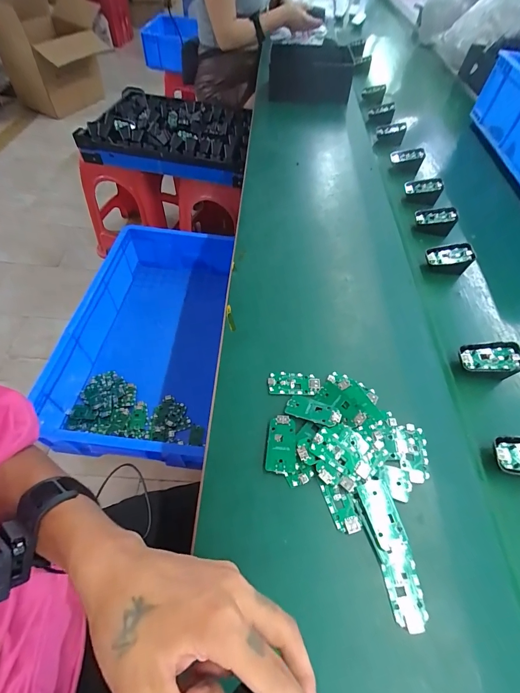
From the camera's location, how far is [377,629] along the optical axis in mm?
288

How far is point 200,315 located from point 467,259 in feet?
2.410

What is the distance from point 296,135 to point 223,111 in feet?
2.133

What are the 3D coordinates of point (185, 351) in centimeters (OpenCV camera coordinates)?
(-22.8, 1.6, 101.0)

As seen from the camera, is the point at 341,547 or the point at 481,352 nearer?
the point at 341,547

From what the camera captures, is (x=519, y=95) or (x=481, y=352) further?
(x=519, y=95)

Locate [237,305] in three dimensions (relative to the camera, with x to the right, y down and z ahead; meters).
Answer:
(-0.033, -0.061, 0.494)

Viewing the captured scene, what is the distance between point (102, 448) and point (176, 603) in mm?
506

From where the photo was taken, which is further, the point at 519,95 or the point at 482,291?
the point at 519,95

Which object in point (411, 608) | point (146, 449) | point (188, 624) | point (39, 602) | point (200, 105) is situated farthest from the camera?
point (200, 105)

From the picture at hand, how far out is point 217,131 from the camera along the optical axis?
3.980ft

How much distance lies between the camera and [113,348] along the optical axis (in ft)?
3.022

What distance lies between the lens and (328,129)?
2.876 ft

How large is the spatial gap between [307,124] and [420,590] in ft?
3.218

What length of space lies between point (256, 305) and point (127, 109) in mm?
1294

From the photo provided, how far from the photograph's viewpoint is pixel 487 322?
0.503 m

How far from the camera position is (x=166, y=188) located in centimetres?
151.6

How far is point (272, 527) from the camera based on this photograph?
0.332 meters

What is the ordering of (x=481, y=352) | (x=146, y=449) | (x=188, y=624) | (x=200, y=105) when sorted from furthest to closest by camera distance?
1. (x=200, y=105)
2. (x=146, y=449)
3. (x=481, y=352)
4. (x=188, y=624)

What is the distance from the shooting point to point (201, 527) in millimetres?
328

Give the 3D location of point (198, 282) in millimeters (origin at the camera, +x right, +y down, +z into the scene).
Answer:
(-201, -211, 1077)

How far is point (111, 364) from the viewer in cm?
89.8

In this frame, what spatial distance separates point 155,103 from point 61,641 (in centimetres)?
176.4
